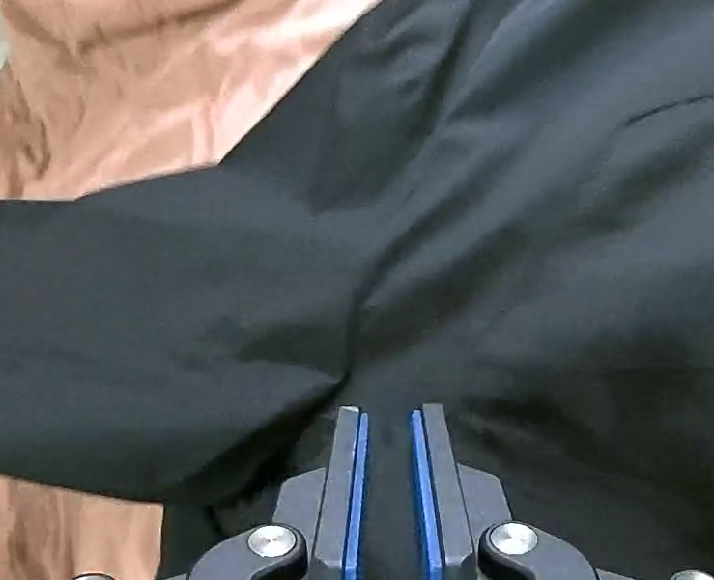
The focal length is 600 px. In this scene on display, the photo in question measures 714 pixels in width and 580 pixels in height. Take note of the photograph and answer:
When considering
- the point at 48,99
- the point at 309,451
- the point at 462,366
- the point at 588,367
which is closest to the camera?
the point at 588,367

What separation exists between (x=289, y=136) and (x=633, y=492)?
22.9cm

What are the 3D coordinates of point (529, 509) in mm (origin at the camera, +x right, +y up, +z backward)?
(45, -59, -146)

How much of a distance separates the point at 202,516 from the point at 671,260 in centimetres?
18.9

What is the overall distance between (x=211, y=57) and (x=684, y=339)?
40.4 centimetres

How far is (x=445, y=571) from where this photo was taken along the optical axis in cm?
7.6

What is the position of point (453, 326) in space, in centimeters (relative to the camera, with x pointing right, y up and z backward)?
(3.0, -1.2, -18.5)

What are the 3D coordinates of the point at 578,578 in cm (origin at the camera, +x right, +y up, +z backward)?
(2.9, -3.9, -6.9)

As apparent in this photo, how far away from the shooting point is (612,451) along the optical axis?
5.53 inches

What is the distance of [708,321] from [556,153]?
0.079 m

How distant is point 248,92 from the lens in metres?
0.382

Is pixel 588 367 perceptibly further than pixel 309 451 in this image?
No

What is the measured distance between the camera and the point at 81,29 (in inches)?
22.96

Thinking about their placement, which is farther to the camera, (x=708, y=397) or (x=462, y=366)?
(x=462, y=366)

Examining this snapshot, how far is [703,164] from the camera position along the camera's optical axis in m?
0.154

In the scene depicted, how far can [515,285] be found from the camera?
178mm

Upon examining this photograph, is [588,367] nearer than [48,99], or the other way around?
[588,367]

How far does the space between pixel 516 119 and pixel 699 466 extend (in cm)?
13.7

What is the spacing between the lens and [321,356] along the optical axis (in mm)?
215

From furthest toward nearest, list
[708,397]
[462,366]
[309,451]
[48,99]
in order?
1. [48,99]
2. [309,451]
3. [462,366]
4. [708,397]

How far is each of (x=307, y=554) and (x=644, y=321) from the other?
114mm

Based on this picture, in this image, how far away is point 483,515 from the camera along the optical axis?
8.7cm

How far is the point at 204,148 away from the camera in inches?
15.15
